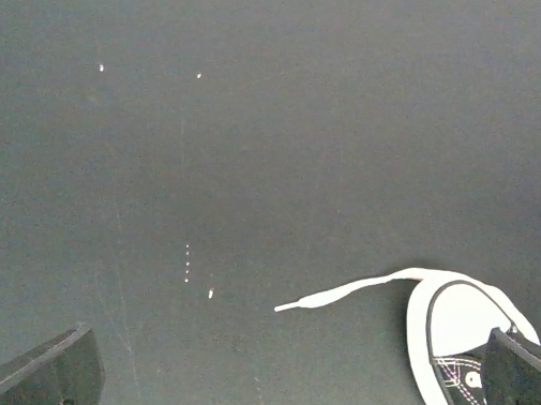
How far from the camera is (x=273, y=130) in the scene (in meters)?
0.381

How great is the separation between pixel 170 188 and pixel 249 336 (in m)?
0.133

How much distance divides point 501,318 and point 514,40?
35.7cm

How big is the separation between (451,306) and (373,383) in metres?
0.079

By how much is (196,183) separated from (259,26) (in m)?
0.194

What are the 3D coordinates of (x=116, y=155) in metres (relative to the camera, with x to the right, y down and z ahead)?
(-0.126, -0.038, 0.349)

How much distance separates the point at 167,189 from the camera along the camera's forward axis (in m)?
0.342

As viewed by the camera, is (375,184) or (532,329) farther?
(375,184)

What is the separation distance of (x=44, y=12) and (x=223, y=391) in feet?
1.238

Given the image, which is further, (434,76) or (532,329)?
(434,76)

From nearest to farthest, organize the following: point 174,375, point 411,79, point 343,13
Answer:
point 174,375 → point 411,79 → point 343,13

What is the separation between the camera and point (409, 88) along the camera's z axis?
1.401 feet

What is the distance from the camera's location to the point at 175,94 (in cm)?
38.3

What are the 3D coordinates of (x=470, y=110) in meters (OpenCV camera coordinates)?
(0.208, -0.095, 0.426)

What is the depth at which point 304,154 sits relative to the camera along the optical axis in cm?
37.4

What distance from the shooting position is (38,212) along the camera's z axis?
0.320m

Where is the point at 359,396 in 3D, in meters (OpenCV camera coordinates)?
(0.063, 0.139, 0.292)

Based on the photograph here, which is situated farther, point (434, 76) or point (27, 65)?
point (434, 76)

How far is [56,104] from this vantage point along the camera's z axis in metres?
0.362

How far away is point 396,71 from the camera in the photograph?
17.12 inches

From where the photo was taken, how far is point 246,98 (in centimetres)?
39.3

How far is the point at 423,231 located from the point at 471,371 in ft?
0.403

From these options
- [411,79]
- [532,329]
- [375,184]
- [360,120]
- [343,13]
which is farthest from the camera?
[343,13]
